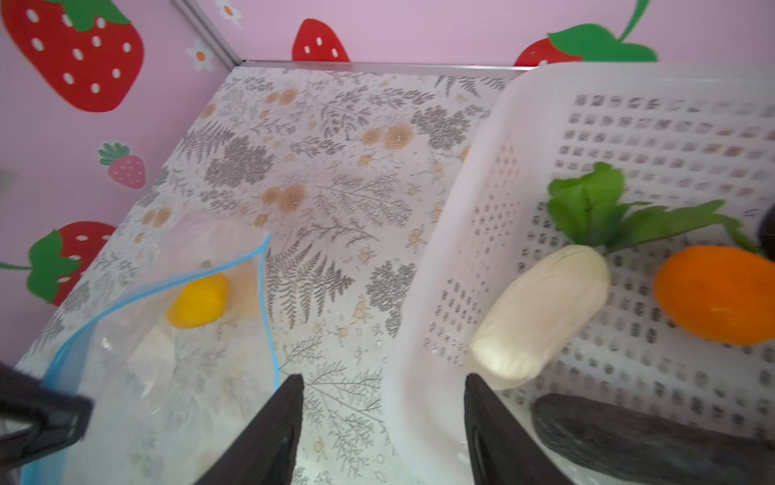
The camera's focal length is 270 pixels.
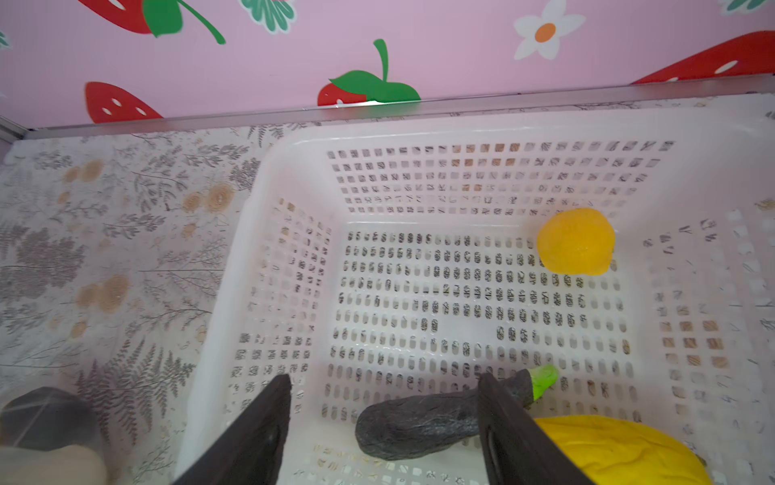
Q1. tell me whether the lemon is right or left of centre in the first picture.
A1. left

